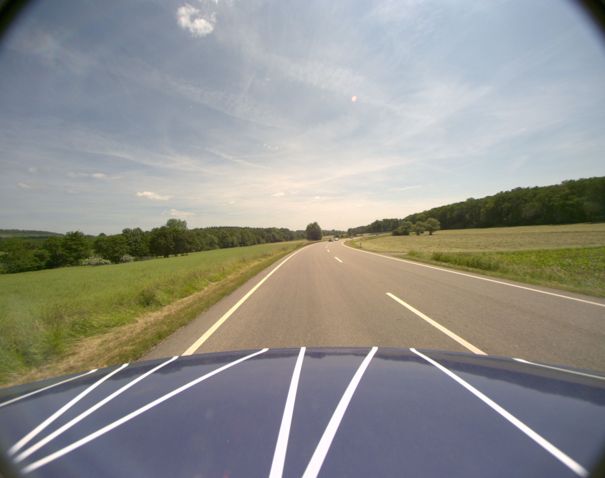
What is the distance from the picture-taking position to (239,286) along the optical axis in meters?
7.64

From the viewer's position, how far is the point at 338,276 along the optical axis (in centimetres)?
908

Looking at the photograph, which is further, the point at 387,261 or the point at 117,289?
the point at 387,261

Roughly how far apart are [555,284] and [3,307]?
2006 cm

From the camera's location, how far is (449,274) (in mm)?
9053

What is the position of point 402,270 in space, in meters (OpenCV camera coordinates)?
(4.83, 1.43, 10.36)

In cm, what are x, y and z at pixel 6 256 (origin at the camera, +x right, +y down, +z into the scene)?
(-9202, 470, 6575)

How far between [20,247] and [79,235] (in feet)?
43.3

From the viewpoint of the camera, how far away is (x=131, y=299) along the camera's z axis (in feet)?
27.2

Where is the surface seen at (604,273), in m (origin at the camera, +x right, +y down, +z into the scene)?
(15.15, 1.63, 10.70)

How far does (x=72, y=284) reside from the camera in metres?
13.3

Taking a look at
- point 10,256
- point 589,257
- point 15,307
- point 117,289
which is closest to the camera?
point 15,307

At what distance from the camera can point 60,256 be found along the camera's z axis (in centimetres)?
7506

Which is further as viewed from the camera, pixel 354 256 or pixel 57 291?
pixel 354 256

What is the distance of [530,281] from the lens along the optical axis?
813cm

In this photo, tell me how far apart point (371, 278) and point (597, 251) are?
2395cm

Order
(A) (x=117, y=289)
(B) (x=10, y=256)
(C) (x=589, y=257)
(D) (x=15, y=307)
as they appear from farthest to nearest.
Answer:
(B) (x=10, y=256) > (C) (x=589, y=257) > (A) (x=117, y=289) > (D) (x=15, y=307)

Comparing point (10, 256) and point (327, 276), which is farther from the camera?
point (10, 256)

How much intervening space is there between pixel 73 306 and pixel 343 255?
58.1 feet

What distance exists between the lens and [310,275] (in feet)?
31.5

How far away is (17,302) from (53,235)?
101 m

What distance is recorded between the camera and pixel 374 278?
8641 mm

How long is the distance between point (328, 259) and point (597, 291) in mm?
12439
